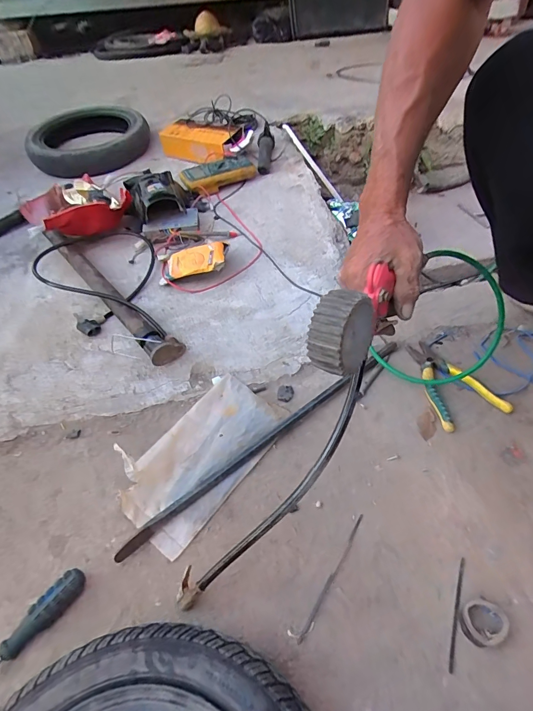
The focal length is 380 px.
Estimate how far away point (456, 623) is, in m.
0.395
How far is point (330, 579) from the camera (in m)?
0.431
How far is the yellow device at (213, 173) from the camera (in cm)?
99.2
